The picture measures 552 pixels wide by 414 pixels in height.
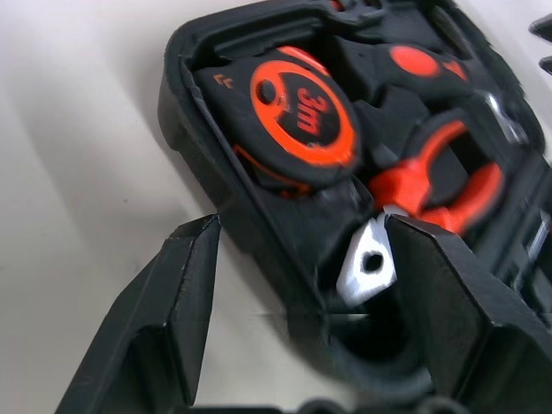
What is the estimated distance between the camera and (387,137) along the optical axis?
14.5cm

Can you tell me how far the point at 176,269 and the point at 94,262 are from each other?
0.140 feet

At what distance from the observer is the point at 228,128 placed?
0.111 meters

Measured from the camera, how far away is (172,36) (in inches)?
4.35

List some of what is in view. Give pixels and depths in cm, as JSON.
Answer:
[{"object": "black tool case", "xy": [257, 235], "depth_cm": 10.8}, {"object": "pliers", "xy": [403, 185], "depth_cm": 13.7}]

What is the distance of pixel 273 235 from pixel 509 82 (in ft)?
0.702

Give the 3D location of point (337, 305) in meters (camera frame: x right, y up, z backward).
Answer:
(0.019, -0.031, -0.110)

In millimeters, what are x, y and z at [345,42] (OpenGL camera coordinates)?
(31, 73, -155)

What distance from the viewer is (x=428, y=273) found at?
0.255ft

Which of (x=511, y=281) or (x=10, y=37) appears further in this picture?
(x=511, y=281)

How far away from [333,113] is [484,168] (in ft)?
0.306

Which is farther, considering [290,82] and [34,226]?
[290,82]

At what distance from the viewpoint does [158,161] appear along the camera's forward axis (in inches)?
4.61

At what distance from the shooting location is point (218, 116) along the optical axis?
11.2 centimetres

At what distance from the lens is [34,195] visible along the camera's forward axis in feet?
0.328

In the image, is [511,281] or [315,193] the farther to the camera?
[511,281]

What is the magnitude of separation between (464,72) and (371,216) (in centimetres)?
12.7

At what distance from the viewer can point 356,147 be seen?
0.133 m
